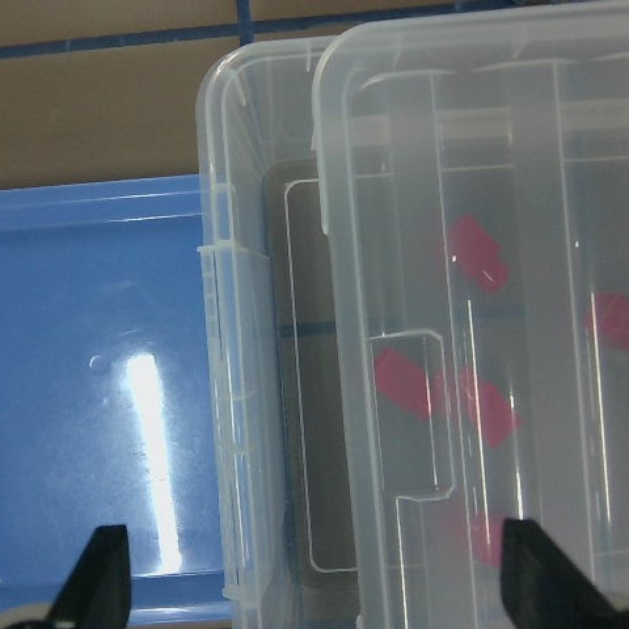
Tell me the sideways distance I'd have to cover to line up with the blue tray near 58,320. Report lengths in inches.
6.9 in left

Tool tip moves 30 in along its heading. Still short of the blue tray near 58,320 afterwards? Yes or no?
no

